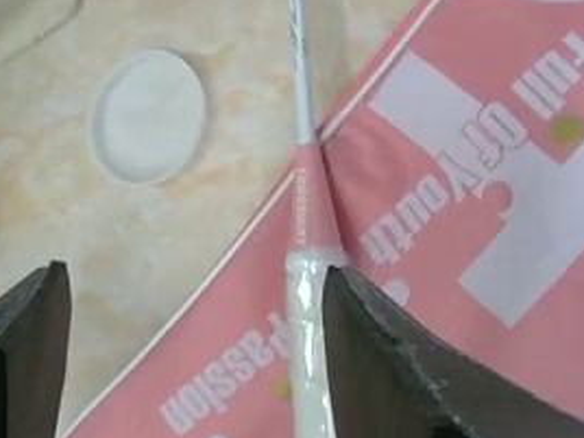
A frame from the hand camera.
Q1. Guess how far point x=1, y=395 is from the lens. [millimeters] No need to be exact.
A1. Estimated at 94 millimeters.

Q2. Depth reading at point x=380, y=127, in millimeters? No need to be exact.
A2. I'd say 341 millimeters.

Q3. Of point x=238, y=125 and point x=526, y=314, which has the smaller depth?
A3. It looks like point x=526, y=314 is nearer.

